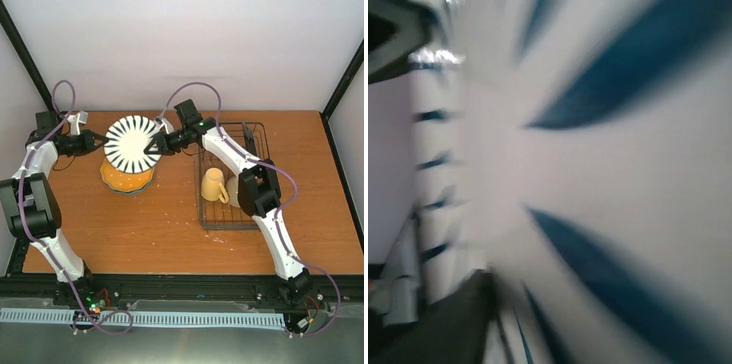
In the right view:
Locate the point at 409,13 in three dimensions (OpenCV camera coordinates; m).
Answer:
(-0.072, -0.086, 0.145)

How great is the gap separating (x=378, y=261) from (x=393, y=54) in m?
0.762

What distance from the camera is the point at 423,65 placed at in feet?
0.528

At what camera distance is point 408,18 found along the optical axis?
146 mm

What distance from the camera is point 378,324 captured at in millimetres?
411

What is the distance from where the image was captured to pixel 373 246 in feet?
2.356

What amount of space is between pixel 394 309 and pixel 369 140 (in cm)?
35.8

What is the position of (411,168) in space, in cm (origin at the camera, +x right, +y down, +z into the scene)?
(-29.2, -2.8, 60.7)

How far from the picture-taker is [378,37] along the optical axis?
7.07 inches

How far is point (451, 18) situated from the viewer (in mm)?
148

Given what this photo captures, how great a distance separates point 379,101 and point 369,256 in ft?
1.467

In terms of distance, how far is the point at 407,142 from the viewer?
1.846 feet

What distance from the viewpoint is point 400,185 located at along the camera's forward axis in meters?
0.625

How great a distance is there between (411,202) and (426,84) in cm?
57.2

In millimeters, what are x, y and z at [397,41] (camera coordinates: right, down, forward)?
(-82, -76, 153)

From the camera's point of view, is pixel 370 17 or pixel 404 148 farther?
pixel 404 148

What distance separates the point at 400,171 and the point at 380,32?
47.4cm

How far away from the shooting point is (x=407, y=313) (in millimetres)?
550

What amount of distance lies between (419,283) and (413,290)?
2.4 centimetres
